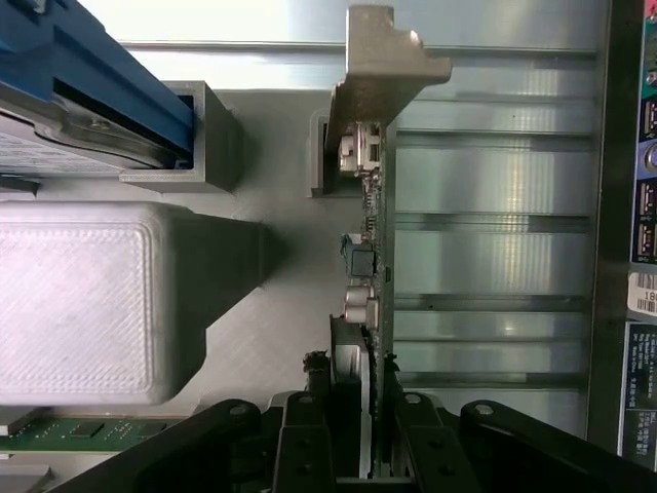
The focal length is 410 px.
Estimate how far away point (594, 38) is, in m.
0.19
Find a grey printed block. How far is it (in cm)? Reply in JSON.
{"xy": [82, 297], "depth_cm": 5.2}
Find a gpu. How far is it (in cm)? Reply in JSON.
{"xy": [370, 257], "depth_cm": 13.2}
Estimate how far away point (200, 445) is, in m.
0.09
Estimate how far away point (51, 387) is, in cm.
5.3
